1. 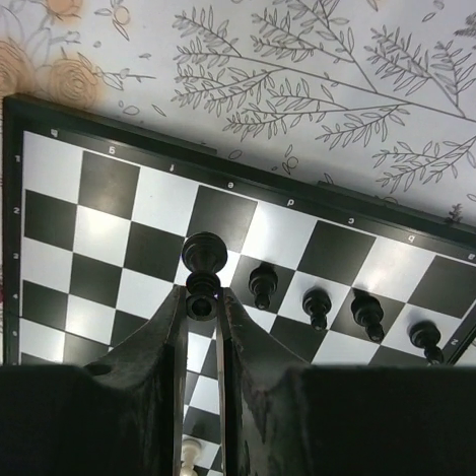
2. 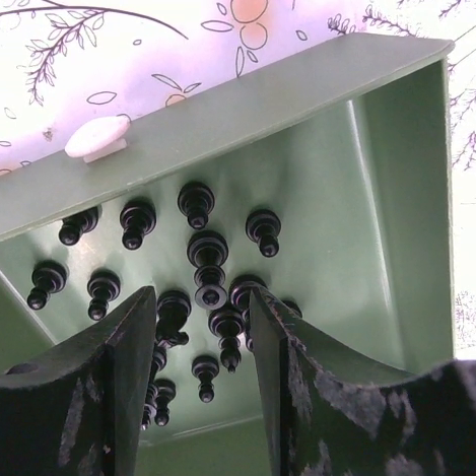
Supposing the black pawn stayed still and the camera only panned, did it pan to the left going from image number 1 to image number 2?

no

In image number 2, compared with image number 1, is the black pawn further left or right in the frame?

left

